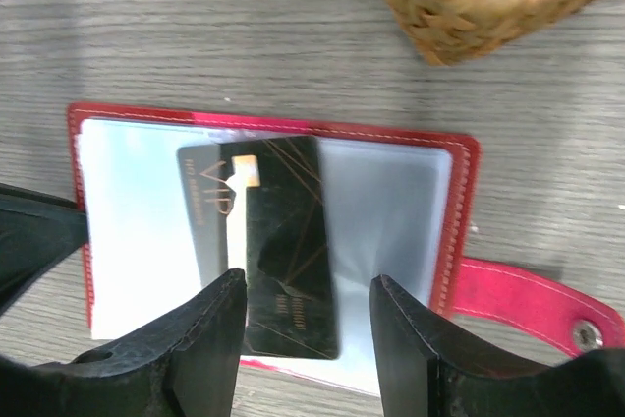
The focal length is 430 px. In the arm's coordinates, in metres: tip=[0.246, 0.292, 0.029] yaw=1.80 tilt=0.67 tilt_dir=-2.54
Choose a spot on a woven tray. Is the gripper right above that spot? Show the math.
Woven tray: pixel (456, 29)
Spot straight below the gripper: (314, 275)
Gap right in the image ≈ 0.043 m
Gap up in the image ≈ 0.074 m
Image right, in the arm's axes = (cos(yaw), sin(yaw)) = (cos(1.80), sin(1.80)) = (-0.227, 0.974)
Image up, in the arm's axes = (-sin(yaw), cos(yaw)) = (-0.974, -0.227)
Move = gap right × image right + gap up × image up = 0.043 × (-0.227, 0.974) + 0.074 × (-0.974, -0.227) = (-0.082, 0.025) m
New position = tip + move = (0.246, 0.292) + (-0.082, 0.025) = (0.164, 0.317) m
Length of the move = √((-0.082)² + 0.025²) = 0.086 m
Lined up (within 0.02 m)? 0.086 ≥ 0.02, so no
